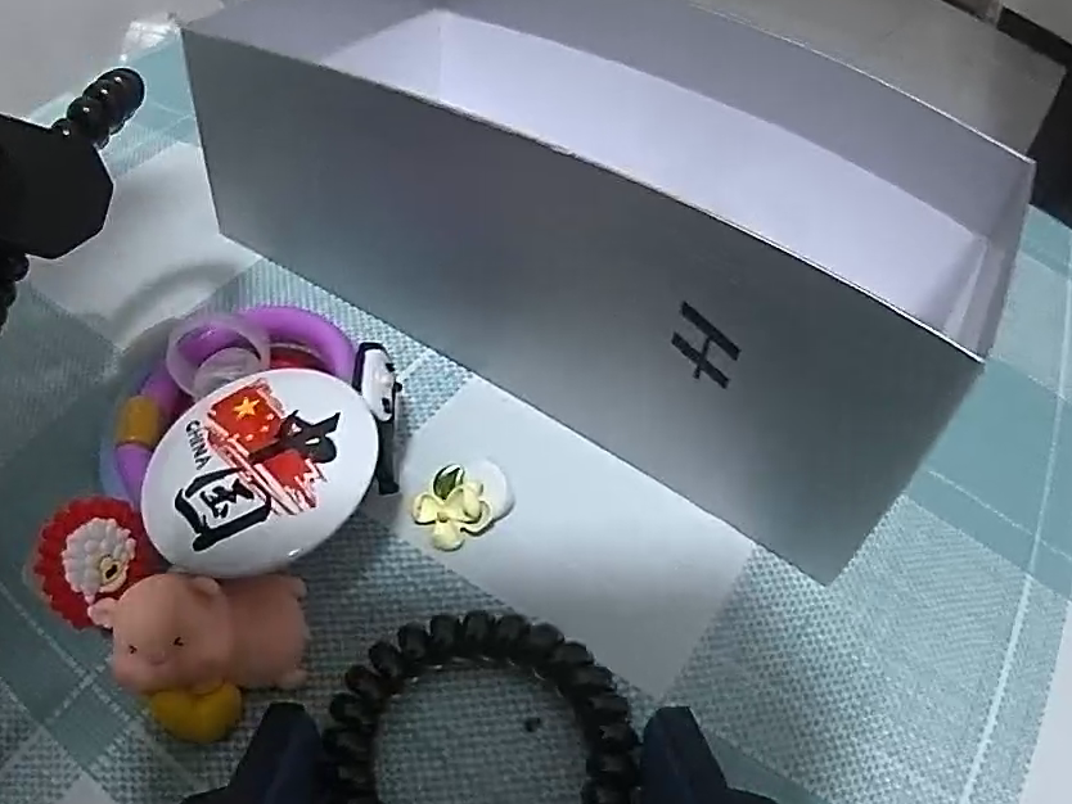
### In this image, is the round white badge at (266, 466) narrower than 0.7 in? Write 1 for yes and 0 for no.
0

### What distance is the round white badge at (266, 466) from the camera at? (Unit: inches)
The camera is 4.8 in from the round white badge at (266, 466).

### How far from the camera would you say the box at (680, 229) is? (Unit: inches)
I'd say 4.5 in.

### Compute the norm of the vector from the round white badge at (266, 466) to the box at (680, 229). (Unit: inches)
It comes to 2.9 in.

